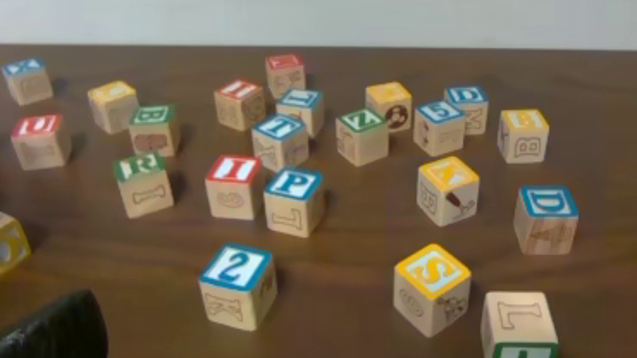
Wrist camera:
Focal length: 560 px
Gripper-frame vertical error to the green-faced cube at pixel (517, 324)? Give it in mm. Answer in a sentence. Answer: For the arm to point straight at the green-faced cube at pixel (517, 324), its up/down shift in the gripper's frame is 117 mm down.
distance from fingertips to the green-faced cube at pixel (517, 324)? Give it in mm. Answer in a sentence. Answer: The fingertips are 184 mm from the green-faced cube at pixel (517, 324).
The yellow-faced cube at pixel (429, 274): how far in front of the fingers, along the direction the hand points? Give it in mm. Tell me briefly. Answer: Still 155 mm.
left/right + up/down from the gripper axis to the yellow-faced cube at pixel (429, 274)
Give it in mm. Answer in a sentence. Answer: The in-plane displacement from the gripper axis to the yellow-faced cube at pixel (429, 274) amounts to 24 mm right and 110 mm down.
